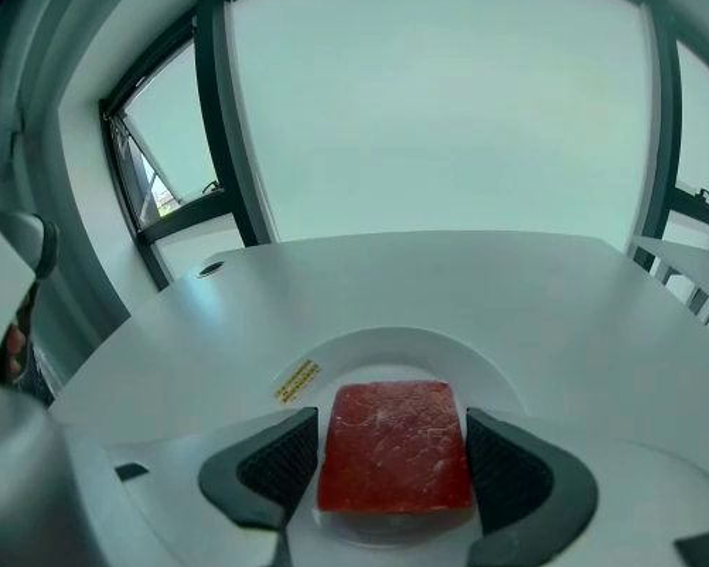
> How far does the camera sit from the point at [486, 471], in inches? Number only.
1.9
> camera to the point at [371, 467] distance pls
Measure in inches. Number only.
2.3
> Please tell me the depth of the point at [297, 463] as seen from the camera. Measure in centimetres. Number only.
6.6
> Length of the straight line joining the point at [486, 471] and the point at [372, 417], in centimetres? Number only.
4.7
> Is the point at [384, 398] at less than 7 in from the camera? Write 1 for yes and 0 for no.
1
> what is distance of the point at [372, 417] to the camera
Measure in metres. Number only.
0.075
